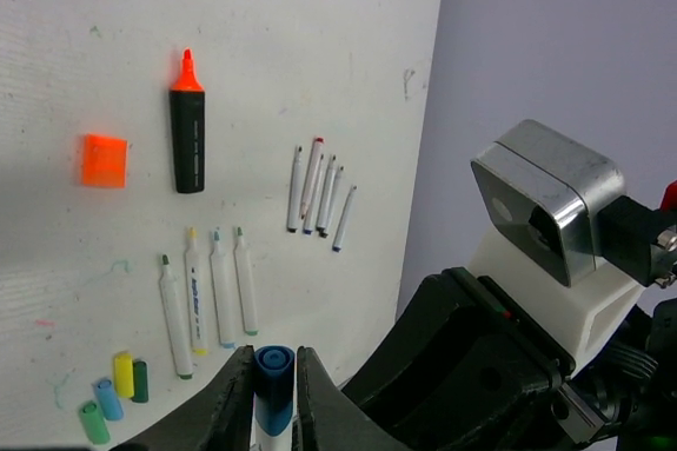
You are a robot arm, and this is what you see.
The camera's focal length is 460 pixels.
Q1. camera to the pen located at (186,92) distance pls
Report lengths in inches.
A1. About 12.5 in.

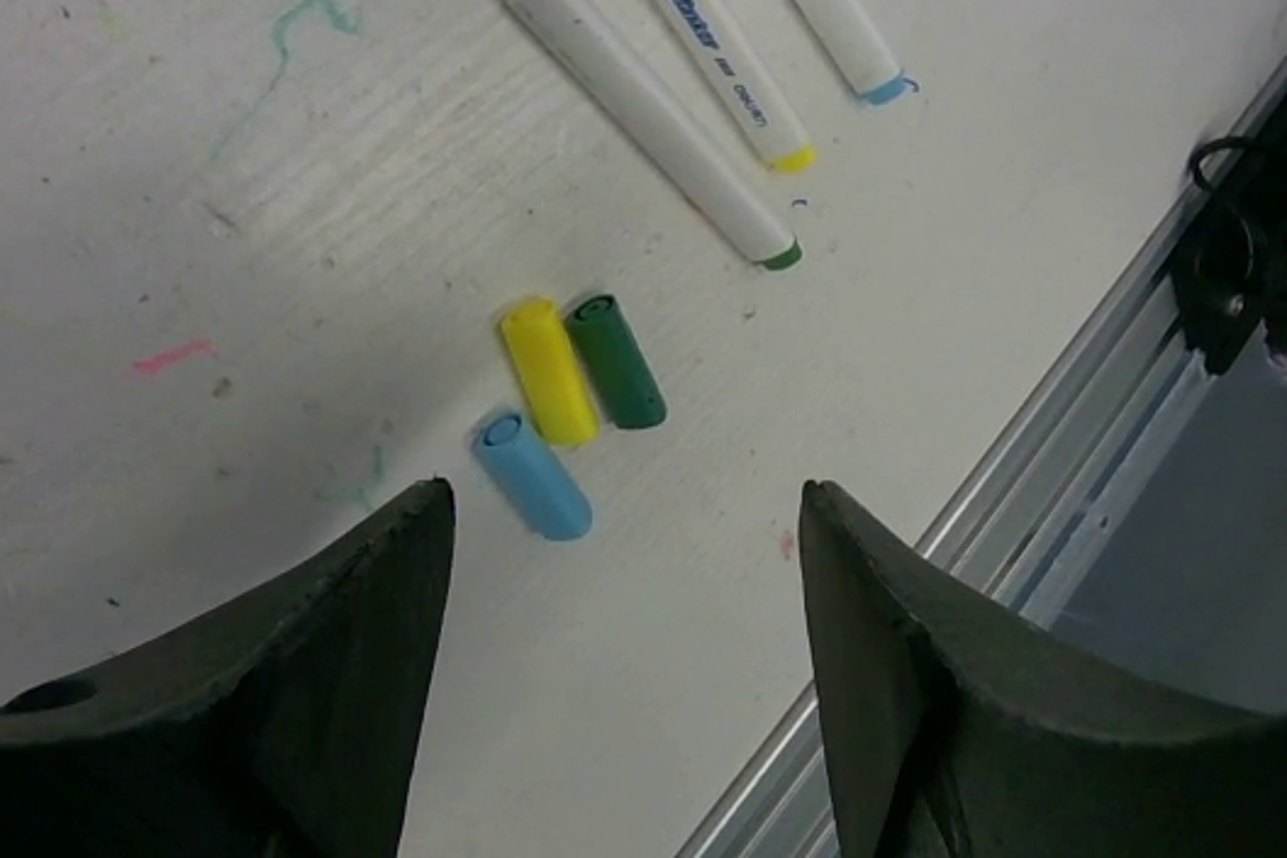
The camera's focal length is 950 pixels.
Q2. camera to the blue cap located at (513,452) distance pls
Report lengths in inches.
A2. About 7.7 in.

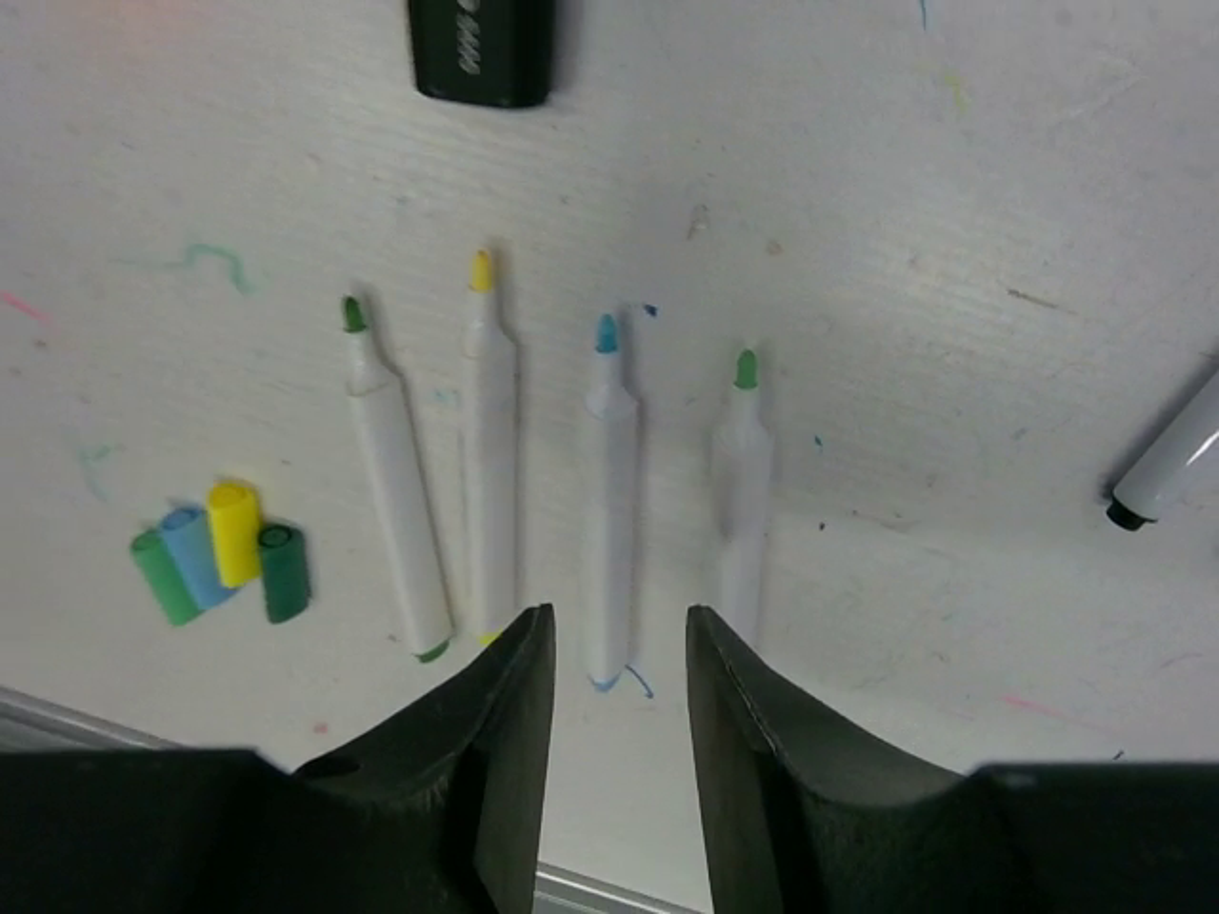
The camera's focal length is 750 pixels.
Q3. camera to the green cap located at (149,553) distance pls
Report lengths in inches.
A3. About 8.6 in.

